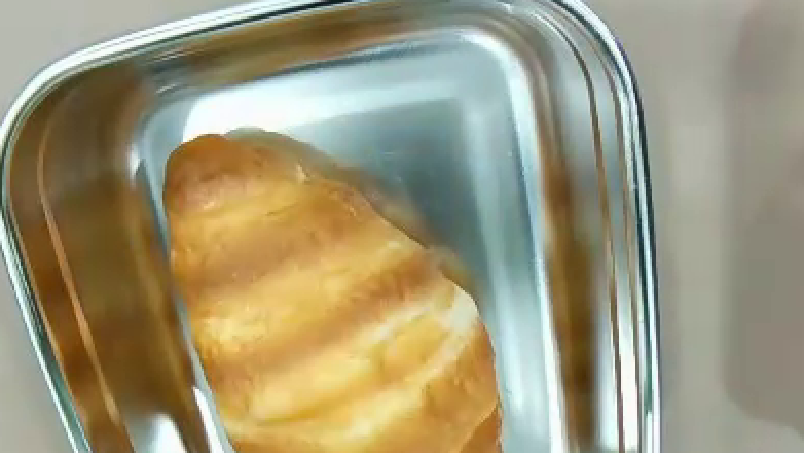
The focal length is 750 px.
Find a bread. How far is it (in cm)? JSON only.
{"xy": [346, 355], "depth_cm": 15.8}
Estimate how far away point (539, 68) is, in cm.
17.6
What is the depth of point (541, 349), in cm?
20.3
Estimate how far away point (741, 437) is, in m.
0.217
